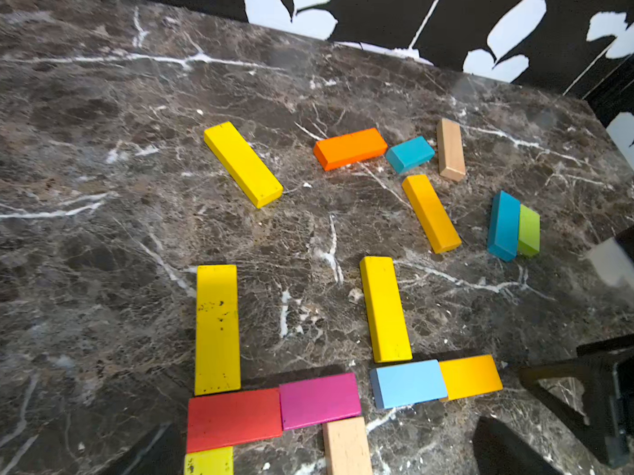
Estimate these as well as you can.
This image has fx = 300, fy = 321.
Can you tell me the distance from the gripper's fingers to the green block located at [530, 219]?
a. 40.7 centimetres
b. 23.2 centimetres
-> a
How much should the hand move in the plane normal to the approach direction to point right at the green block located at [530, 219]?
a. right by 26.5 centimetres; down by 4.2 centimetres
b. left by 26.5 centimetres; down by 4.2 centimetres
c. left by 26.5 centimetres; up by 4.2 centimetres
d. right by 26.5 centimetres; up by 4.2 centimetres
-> a
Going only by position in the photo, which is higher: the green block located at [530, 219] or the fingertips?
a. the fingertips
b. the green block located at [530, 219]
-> b
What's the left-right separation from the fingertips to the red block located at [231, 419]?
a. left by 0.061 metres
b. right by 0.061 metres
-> a
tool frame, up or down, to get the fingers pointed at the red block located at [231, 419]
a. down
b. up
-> a
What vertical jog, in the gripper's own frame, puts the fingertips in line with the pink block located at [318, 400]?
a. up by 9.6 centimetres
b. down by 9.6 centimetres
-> b
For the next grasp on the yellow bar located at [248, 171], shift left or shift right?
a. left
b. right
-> a
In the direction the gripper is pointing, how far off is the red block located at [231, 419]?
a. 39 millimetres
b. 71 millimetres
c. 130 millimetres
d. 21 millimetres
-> b
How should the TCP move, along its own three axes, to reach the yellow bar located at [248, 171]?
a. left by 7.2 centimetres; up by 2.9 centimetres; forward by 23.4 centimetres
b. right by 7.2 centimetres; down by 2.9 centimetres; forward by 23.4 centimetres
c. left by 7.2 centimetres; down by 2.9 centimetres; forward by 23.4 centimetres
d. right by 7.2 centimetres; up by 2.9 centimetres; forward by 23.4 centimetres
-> a
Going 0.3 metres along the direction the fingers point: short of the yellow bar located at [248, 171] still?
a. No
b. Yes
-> a
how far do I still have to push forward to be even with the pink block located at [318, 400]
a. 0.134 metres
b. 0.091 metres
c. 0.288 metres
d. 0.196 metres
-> b
